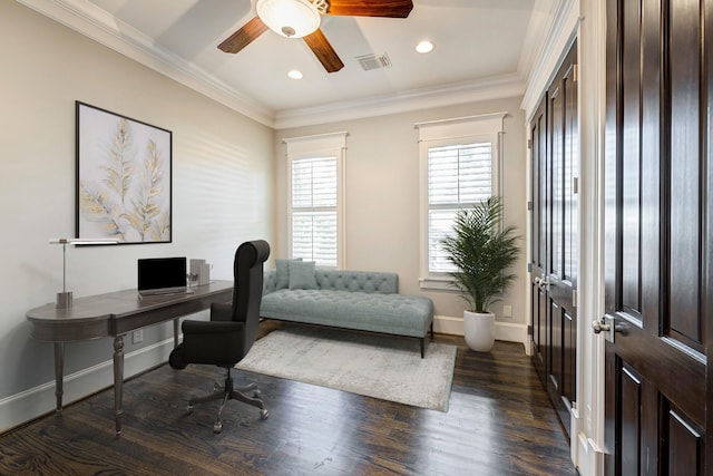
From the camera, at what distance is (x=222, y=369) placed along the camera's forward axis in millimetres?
2939

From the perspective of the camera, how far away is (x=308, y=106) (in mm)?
4422

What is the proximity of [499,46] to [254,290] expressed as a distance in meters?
3.15

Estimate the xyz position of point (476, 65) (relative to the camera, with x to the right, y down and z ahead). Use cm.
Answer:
(128, -185, 331)

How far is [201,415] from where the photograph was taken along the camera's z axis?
2.20 metres

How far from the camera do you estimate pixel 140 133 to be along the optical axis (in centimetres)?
286

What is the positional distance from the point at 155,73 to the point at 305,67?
4.82 feet

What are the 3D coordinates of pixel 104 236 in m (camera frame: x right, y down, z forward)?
(-2.12, -0.01, 2.60)

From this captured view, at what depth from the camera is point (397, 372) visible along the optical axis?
2.84 m

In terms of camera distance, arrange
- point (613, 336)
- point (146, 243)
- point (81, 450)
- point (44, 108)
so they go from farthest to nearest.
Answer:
1. point (146, 243)
2. point (44, 108)
3. point (81, 450)
4. point (613, 336)

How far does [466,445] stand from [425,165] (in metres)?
3.02

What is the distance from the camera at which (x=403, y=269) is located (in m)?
4.10

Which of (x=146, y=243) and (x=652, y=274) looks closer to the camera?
(x=652, y=274)

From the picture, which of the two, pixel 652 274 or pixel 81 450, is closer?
pixel 652 274

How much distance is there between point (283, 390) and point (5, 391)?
1805mm

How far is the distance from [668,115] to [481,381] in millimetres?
2397

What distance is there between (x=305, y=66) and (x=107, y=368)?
340 cm

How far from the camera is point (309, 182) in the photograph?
4.61m

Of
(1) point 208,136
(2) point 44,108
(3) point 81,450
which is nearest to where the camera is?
(3) point 81,450

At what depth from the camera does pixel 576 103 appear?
1799mm

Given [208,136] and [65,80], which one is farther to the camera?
[208,136]

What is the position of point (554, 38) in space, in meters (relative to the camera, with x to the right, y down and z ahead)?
(1.44, -1.46, 2.25)

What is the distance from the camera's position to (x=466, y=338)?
337 cm
